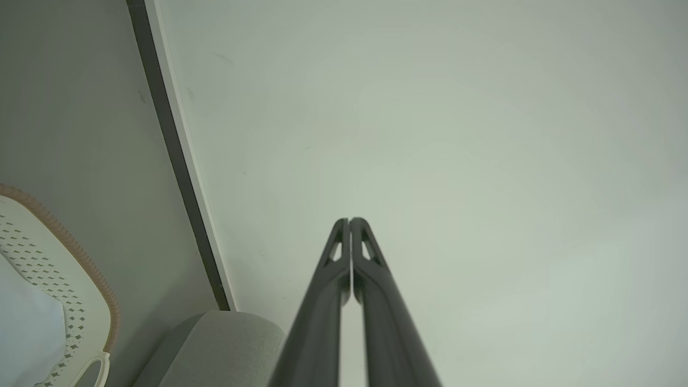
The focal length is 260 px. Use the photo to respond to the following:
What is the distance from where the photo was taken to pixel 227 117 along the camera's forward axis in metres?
0.647

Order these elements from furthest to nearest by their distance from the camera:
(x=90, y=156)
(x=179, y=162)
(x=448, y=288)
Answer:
(x=448, y=288) > (x=179, y=162) > (x=90, y=156)

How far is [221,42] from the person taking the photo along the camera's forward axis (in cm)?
56.8

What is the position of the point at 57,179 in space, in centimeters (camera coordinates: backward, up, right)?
(-42.8, 4.5, -49.7)

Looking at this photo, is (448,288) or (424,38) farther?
(448,288)

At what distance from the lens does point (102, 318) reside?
0.381m

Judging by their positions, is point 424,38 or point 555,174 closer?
point 424,38

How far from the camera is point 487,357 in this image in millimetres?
1046

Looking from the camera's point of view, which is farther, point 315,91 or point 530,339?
point 530,339

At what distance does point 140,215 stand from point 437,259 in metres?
0.826

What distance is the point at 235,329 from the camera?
0.662 metres

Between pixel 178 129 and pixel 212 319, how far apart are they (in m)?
0.503

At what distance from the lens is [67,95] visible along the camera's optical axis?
1.438 feet

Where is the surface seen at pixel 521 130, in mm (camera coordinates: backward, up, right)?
(-629, 182, 432)

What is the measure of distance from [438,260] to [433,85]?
517 mm

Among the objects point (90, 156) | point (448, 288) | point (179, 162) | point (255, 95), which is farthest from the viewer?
point (448, 288)

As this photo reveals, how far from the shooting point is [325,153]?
680mm

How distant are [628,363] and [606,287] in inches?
21.92

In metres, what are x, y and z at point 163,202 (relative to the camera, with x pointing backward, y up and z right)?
(-0.692, 0.007, -0.485)

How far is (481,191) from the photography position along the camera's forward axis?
711mm

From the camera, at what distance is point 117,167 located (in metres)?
0.550

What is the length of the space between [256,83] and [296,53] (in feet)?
0.383

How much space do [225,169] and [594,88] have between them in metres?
0.927
